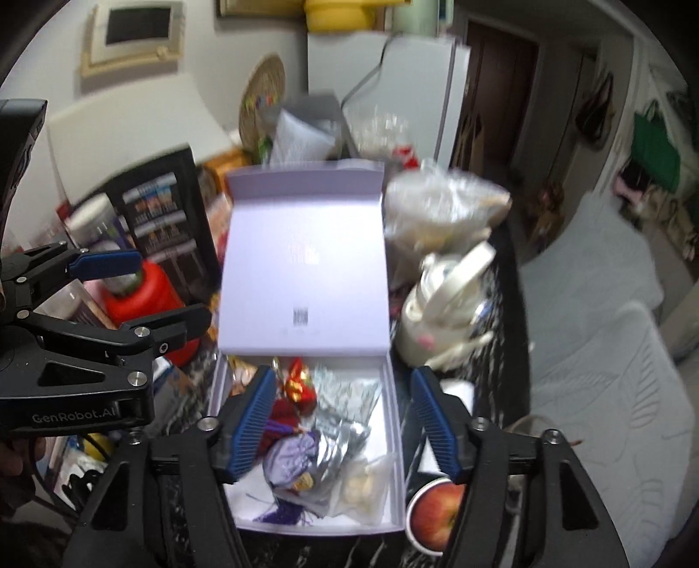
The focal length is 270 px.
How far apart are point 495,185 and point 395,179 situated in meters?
2.782

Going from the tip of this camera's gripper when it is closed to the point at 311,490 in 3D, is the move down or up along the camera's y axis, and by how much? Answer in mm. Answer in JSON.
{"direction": "down", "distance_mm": 167}

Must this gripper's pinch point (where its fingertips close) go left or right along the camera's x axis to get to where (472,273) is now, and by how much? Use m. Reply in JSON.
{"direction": "right", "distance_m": 0.120}

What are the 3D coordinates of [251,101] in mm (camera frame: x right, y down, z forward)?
(-187, -398, 412)

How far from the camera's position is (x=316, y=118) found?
0.408 meters

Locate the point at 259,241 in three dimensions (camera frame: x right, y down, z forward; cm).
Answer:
(-11.9, -8.0, 36.0)

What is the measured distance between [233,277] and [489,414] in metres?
0.419

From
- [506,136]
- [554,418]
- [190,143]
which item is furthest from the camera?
[506,136]

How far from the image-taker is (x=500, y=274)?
1.676 ft

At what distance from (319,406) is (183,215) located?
0.309 metres

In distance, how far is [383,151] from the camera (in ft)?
1.837

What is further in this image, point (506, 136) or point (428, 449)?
point (506, 136)

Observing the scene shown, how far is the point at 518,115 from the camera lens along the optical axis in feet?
7.575

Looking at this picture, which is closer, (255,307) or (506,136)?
(255,307)

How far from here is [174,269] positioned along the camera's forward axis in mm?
350

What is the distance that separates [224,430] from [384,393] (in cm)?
29.4

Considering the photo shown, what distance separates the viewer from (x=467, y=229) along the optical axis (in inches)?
13.88

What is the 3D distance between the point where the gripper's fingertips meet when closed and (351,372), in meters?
0.249

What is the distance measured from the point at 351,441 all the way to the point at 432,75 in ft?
3.013

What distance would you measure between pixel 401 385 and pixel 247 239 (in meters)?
0.303

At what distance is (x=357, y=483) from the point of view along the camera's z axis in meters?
0.273

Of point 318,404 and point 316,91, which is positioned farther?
point 316,91

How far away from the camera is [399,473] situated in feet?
0.809

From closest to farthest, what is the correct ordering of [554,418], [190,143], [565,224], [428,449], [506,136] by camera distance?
[428,449] → [554,418] → [190,143] → [565,224] → [506,136]

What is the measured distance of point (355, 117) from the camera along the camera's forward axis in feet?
1.842

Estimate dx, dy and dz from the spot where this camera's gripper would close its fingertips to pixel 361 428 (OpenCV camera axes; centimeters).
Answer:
(1.9, 11.5, 15.8)

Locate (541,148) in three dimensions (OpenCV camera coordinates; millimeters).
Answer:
(2231, -1694, 2064)
